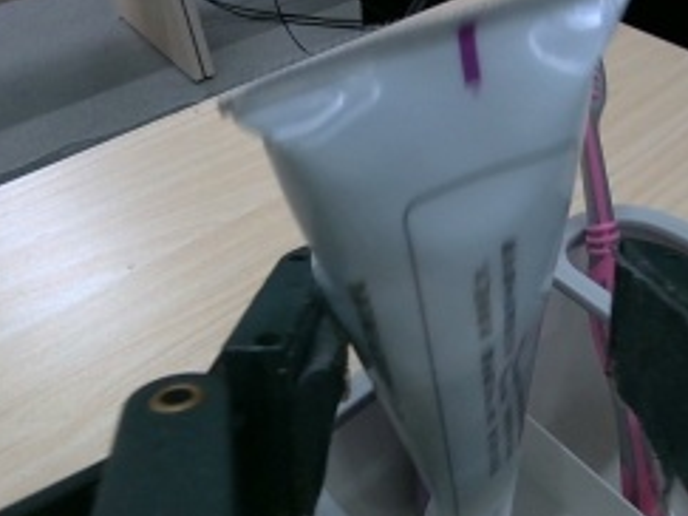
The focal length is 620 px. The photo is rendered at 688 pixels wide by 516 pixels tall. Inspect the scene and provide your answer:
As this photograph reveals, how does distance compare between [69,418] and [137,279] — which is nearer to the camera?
[69,418]

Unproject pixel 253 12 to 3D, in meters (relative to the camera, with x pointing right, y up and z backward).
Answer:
(-0.271, 0.748, -1.898)

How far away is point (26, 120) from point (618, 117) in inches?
63.22

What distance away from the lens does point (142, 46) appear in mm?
1855

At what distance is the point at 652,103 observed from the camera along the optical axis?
36.8 cm

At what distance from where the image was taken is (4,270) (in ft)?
1.076

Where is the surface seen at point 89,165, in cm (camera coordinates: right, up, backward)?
(-14.9, 5.5, -38.4)

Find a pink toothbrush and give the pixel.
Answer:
(604, 242)

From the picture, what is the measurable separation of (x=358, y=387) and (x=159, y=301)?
20.3cm

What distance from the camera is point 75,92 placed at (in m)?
1.708

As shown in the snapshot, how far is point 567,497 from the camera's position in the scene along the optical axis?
20.5 cm

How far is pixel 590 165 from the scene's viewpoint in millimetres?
137

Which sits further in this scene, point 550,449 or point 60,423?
point 60,423

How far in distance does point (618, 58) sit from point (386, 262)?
0.420m

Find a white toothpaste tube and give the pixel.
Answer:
(457, 253)

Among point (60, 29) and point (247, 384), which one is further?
point (60, 29)

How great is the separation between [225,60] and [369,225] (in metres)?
1.777

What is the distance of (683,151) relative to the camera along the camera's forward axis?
333 millimetres

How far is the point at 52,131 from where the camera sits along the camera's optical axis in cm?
158.8
